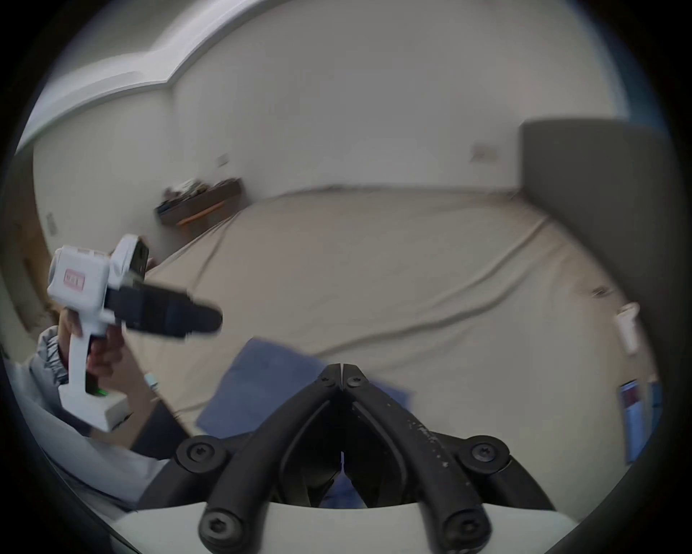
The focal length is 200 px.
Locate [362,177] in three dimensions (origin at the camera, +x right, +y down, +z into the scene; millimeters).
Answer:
(116, -703, 1322)

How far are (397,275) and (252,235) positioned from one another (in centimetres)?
71.9

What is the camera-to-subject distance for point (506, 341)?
0.846ft

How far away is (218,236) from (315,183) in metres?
0.834

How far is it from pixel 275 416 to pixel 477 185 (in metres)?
1.479

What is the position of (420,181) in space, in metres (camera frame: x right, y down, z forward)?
(0.491, -0.635, 1.203)

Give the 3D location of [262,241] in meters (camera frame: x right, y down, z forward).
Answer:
(-0.340, -0.149, 0.784)

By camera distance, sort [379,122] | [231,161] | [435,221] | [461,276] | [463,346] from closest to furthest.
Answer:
[463,346], [461,276], [435,221], [379,122], [231,161]

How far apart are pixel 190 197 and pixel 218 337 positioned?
1724 mm

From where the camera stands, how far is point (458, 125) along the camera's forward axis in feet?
2.910

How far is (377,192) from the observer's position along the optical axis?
1.165 m

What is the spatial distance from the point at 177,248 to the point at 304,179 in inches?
66.27

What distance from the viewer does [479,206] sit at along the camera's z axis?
776 millimetres

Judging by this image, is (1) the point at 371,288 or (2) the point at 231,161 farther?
(2) the point at 231,161

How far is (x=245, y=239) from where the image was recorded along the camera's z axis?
84.9 centimetres

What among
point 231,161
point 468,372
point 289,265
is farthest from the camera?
point 231,161

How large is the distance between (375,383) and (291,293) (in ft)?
0.951

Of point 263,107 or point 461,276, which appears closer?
point 461,276

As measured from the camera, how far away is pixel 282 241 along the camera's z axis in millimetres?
741

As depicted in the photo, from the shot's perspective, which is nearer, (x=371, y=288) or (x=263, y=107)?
(x=371, y=288)

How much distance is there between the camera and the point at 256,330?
15.05 inches

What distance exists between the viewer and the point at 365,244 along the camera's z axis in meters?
0.608

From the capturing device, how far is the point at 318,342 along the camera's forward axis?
1.115 ft
